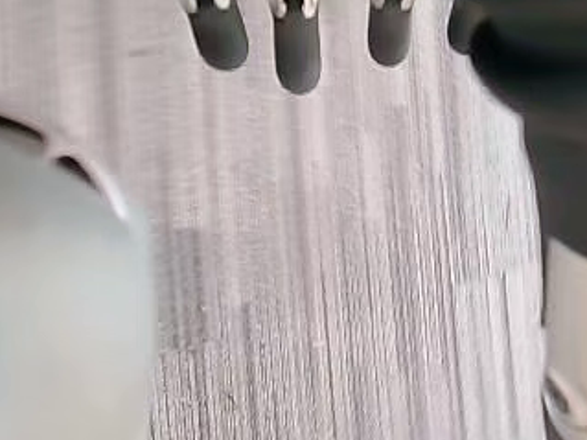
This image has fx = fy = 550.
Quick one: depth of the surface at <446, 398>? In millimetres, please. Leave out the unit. 767
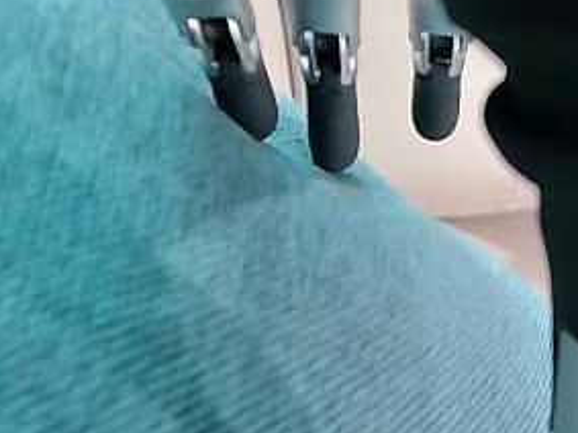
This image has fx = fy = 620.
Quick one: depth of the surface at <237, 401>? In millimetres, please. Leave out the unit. 106
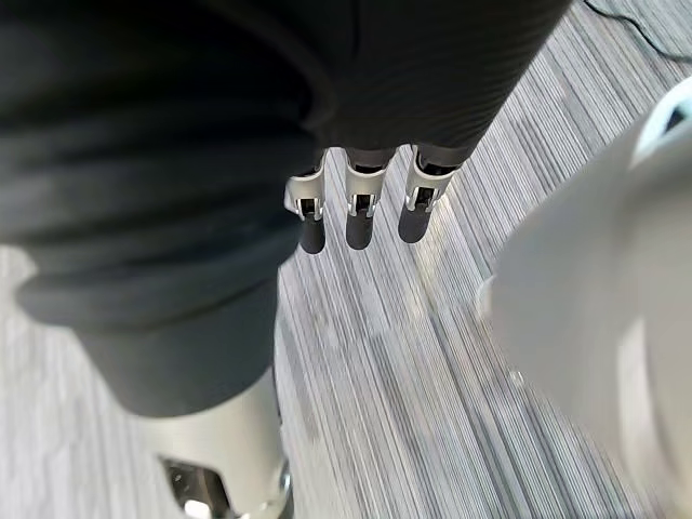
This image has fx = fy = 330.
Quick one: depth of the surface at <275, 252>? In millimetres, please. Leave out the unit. 64
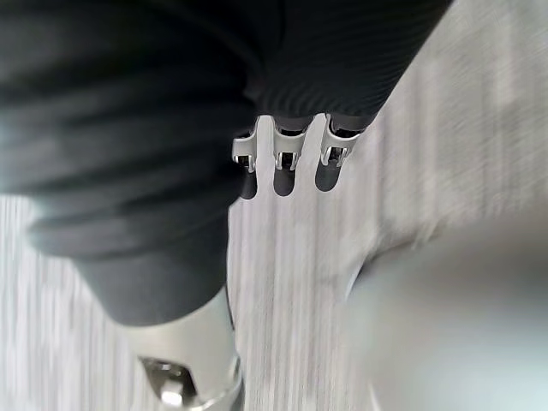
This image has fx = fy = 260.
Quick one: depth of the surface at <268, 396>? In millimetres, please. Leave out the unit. 658
